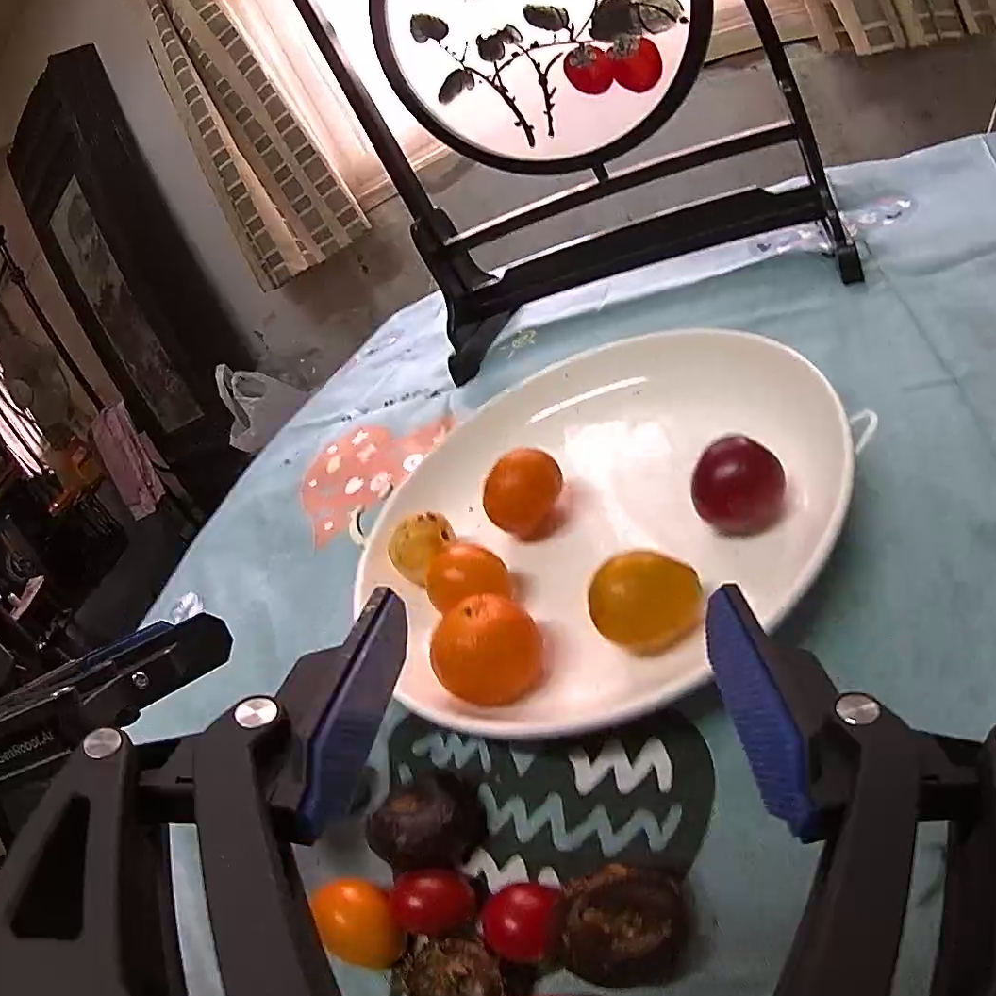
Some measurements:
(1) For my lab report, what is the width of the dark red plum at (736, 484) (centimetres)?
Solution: Around 4.0 centimetres.
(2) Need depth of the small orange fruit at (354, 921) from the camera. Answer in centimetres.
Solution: Around 14.4 centimetres.
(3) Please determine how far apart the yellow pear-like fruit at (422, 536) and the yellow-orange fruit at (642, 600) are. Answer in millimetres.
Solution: Around 136 millimetres.
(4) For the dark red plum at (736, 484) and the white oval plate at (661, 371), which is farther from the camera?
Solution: The white oval plate.
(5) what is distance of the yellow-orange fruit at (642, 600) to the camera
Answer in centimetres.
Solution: Around 19.8 centimetres.
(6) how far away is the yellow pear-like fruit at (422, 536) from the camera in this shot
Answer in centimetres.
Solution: Around 29.0 centimetres.
